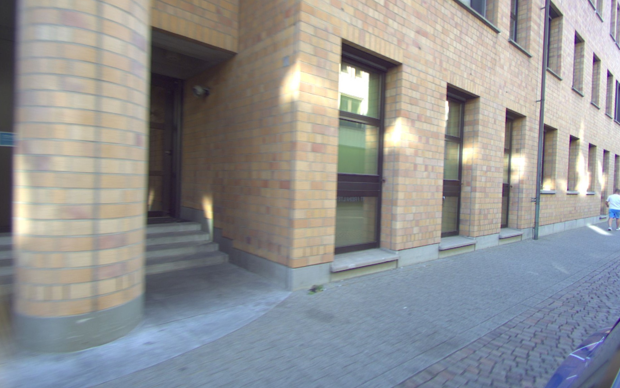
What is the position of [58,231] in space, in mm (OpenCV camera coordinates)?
(-2033, 294, 2736)

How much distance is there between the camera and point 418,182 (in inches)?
245

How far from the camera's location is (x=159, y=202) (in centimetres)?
741

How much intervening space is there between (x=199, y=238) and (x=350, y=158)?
3075mm

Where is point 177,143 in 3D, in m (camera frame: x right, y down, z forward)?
(-2.82, -1.03, 7.17)

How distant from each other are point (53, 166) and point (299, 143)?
8.64ft

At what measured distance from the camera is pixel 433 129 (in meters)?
6.45

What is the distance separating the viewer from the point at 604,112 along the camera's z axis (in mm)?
15601

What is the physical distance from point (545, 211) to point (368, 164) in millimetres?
8227

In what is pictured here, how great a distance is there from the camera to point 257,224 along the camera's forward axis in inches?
201

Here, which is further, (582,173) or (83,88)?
(582,173)

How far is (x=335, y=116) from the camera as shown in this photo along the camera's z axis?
479 cm

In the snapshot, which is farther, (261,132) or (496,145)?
(496,145)

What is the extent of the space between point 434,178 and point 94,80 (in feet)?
18.7

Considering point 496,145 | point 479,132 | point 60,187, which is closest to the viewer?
point 60,187

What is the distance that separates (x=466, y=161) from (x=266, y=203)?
5.39 m

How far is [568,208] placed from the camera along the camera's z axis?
1250 centimetres

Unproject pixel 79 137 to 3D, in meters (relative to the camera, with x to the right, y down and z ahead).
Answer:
(-1.88, -0.44, 2.75)

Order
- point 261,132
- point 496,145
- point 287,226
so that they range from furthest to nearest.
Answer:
1. point 496,145
2. point 261,132
3. point 287,226

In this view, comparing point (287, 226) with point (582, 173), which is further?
point (582, 173)

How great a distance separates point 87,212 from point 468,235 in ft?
25.0

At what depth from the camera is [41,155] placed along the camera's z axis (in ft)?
8.94

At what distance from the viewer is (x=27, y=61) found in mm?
2700
